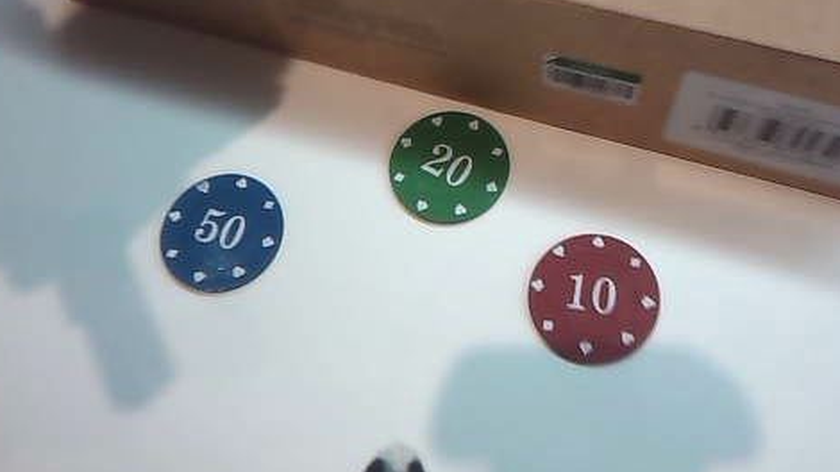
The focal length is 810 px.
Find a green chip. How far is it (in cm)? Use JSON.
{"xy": [451, 156], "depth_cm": 26.0}
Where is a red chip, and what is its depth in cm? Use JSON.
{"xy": [594, 290], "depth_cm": 23.9}
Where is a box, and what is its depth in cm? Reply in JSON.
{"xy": [815, 33], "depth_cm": 19.3}
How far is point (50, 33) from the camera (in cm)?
29.2
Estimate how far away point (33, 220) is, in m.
0.263
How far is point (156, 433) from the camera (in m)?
0.234
